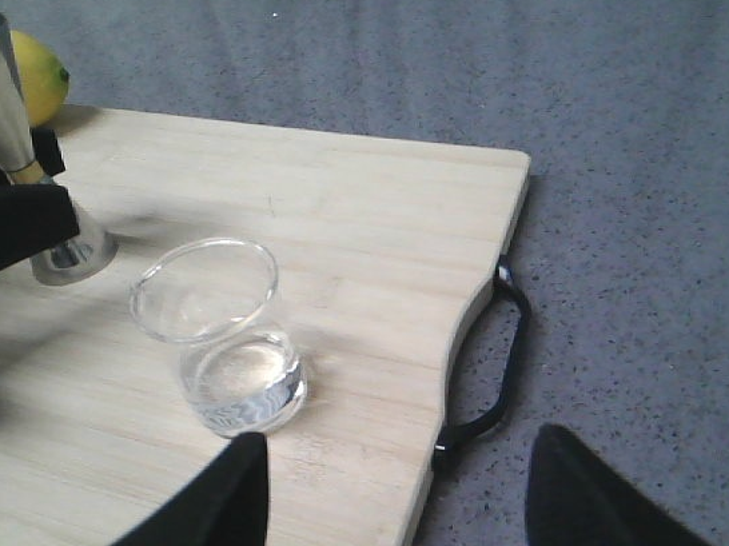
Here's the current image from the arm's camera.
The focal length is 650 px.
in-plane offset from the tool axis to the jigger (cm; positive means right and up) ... -16.4, 3.8
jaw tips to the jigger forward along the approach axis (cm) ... 18.1
